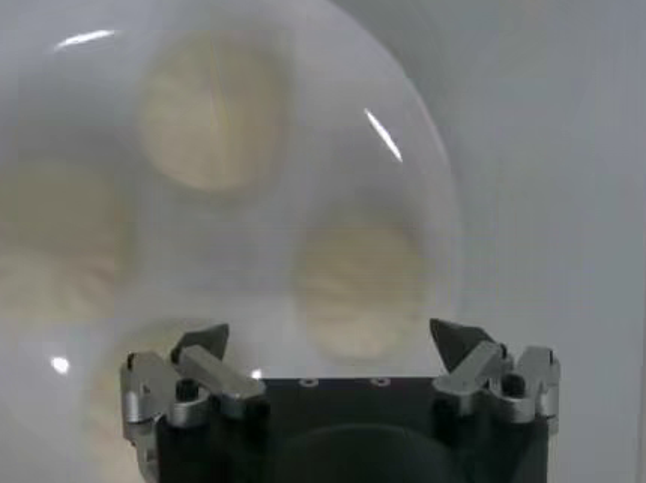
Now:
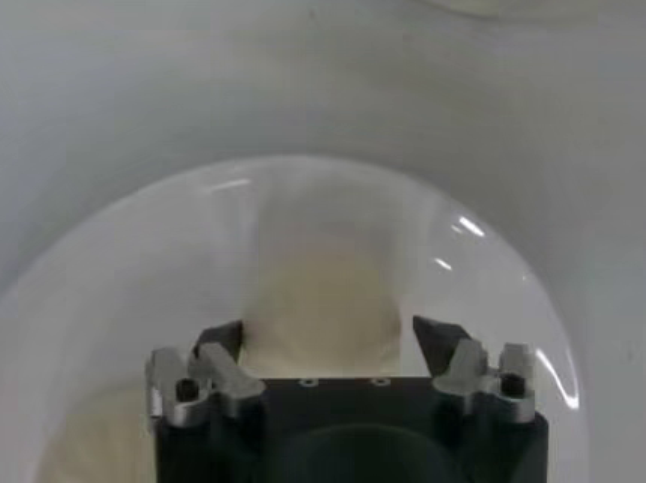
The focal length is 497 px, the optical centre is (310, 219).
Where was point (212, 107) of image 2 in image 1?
out of view
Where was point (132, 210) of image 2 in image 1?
out of view
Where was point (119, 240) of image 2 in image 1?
[16, 19]
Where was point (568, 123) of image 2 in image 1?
out of view
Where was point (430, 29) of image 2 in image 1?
out of view
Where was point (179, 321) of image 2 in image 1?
[80, 107]
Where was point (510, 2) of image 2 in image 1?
out of view
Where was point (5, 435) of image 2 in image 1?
out of view
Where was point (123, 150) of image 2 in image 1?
out of view
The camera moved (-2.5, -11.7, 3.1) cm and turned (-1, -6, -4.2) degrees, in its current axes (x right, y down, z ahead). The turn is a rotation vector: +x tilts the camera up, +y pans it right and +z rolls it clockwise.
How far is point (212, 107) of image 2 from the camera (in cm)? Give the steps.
Match in image 1: out of view, so can't triangulate
Depth ≈ 23.8 cm
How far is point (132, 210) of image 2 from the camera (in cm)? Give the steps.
Match in image 1: out of view, so can't triangulate
Depth ≈ 21.0 cm
